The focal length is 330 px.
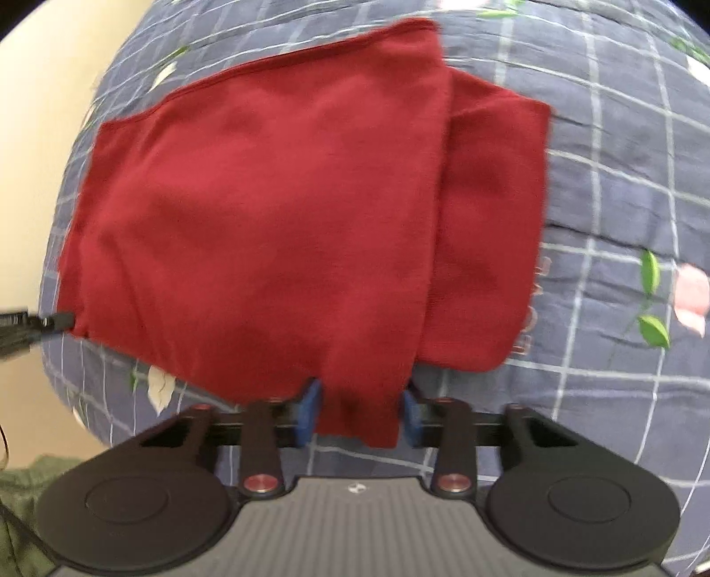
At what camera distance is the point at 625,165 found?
0.465ft

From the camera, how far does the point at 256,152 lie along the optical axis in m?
0.20

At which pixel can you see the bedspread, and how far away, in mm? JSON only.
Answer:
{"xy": [621, 187], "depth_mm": 143}

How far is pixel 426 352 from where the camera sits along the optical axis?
0.15 metres

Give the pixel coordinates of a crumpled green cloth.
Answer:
[21, 497]

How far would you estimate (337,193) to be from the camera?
16.9 centimetres

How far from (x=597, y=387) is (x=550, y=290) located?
6.3 cm

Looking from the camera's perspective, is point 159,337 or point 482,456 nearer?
point 482,456

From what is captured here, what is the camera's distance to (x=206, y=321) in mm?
187

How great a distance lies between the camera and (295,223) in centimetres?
17.2

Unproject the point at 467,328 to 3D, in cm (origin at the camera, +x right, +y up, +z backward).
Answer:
(4.9, -0.9, -14.7)

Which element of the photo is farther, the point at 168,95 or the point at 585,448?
the point at 168,95

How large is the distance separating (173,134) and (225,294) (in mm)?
185

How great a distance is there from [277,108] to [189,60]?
0.23 m

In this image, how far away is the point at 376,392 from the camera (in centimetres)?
15.0

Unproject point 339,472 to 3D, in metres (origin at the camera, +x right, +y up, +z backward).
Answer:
(-0.013, -0.101, -0.185)

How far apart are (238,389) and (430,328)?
0.12 meters

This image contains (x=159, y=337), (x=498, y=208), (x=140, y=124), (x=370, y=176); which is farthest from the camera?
(x=140, y=124)

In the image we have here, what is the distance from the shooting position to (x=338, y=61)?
181mm
